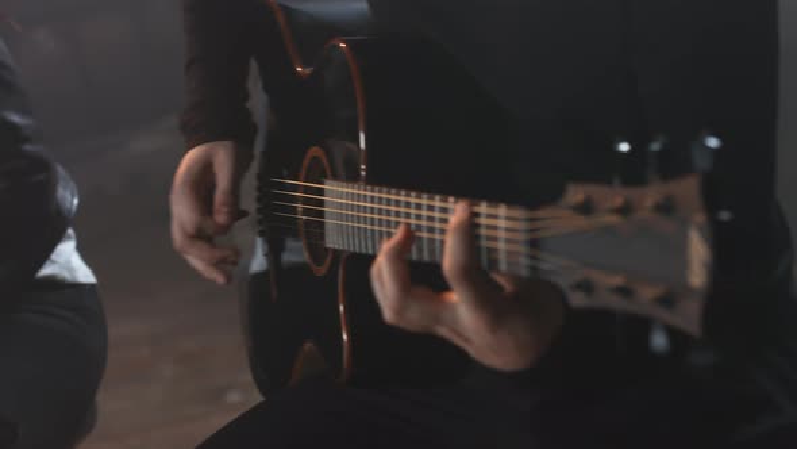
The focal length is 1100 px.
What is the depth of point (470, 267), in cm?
90.4
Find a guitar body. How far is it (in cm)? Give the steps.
Pixel: (373, 146)
Edges: (324, 373), (405, 43)
Apparent size = sqrt((405 - 324)^2 + (373 - 43)^2) = 340 px
True size: about 32.9 cm
Distance = focal length * true size / apparent size = 1100 * 32.9 / 340 = 106.4 cm
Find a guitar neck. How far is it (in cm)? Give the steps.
Pixel: (426, 222)
Edges: (326, 208), (528, 241)
Apparent size = sqrt((528 - 326)^2 + (241 - 208)^2) = 205 px
True size: about 17.5 cm
Distance = focal length * true size / apparent size = 1100 * 17.5 / 205 = 93.9 cm
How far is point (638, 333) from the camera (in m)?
0.86
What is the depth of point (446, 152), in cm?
101.6
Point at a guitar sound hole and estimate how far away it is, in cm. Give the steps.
Pixel: (314, 210)
Edges: (312, 149), (318, 275)
Apparent size = sqrt((318 - 312)^2 + (275 - 149)^2) = 126 px
True size: about 13.0 cm
Distance = focal length * true size / apparent size = 1100 * 13.0 / 126 = 113.5 cm
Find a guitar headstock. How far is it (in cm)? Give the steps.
Pixel: (635, 250)
Edges: (532, 241), (711, 268)
Apparent size = sqrt((711 - 532)^2 + (268 - 241)^2) = 181 px
True size: about 13.4 cm
Distance = focal length * true size / apparent size = 1100 * 13.4 / 181 = 81.4 cm
